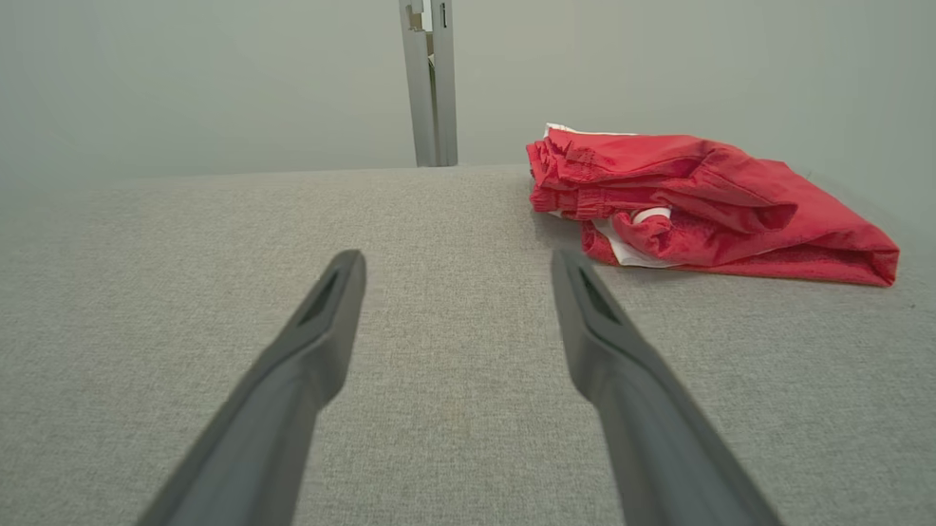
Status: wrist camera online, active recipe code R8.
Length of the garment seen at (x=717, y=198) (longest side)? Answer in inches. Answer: 8.6 in
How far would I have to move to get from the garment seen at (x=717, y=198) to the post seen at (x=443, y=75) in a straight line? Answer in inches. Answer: 21.4 in
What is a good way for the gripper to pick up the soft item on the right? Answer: Pinch several layers together and lift slowly
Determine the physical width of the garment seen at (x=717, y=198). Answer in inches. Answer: 3.4 in
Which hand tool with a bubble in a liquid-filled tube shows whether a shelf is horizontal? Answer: A spirit level
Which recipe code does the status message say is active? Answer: The active recipe code is R8.
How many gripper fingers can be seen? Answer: Two
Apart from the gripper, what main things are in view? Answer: Folded red fabric, metal post, grey surface, pale wall
